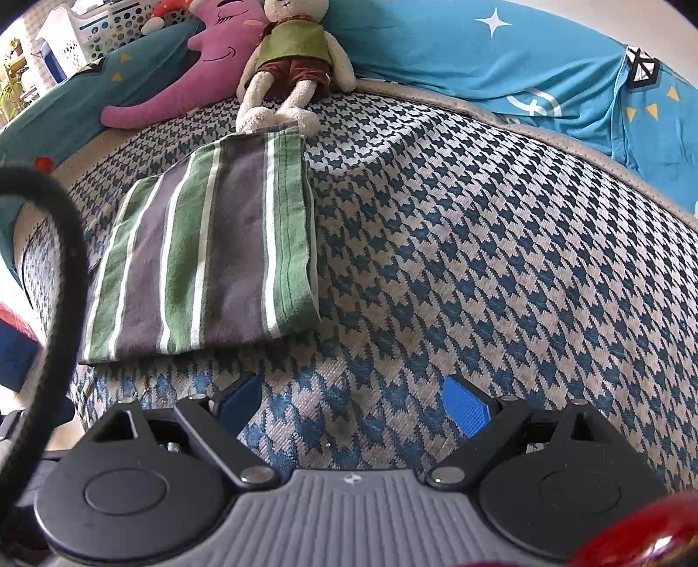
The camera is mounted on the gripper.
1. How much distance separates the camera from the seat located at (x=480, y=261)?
The depth is 21.1 cm.
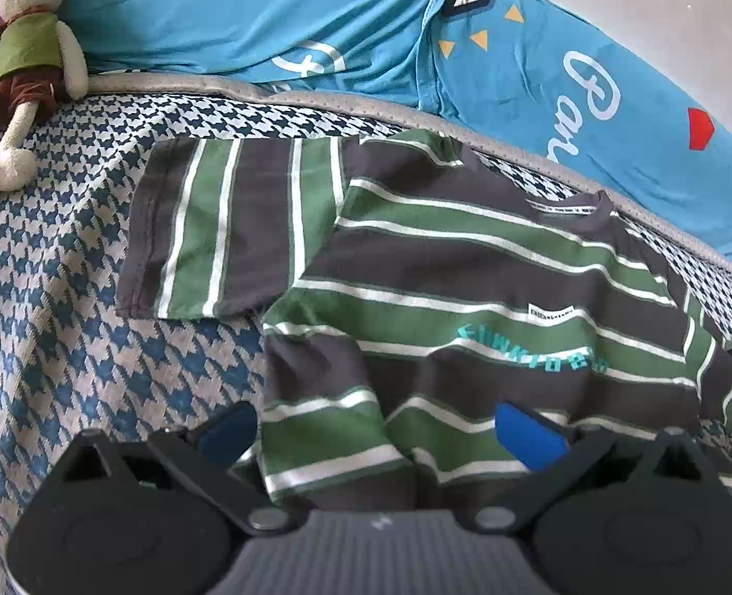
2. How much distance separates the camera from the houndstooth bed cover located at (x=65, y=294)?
The depth is 17.9 cm.
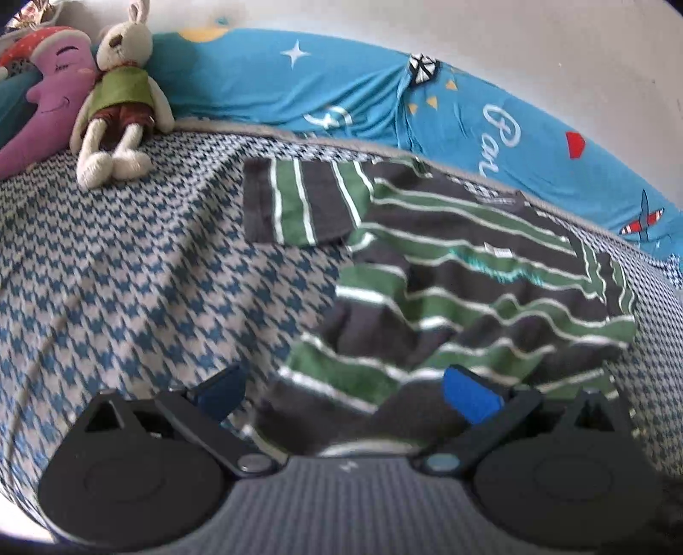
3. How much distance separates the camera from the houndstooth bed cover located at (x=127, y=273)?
The depth is 21.5 cm.
